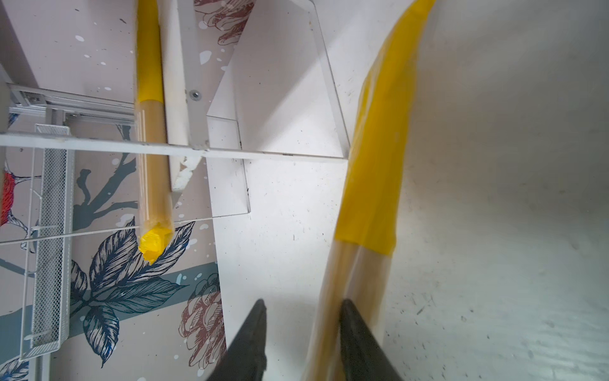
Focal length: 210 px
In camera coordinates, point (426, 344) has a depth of 0.183 metres.
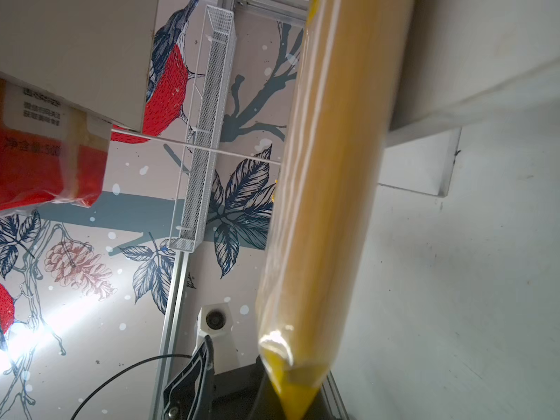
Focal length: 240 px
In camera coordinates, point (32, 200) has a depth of 0.153 metres.
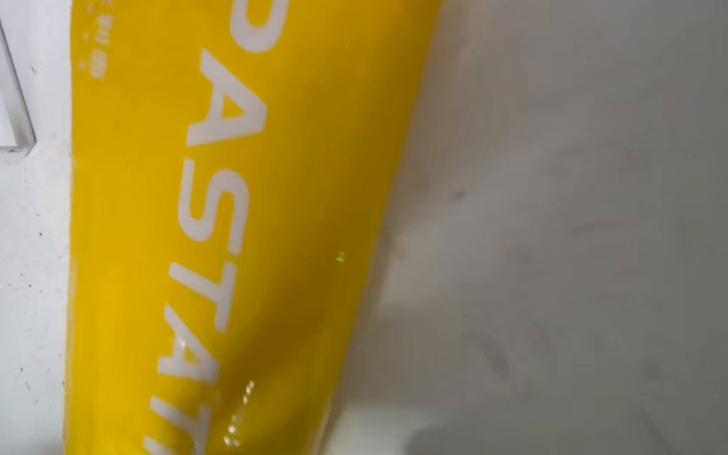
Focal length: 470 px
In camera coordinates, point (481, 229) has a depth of 0.088 metres.
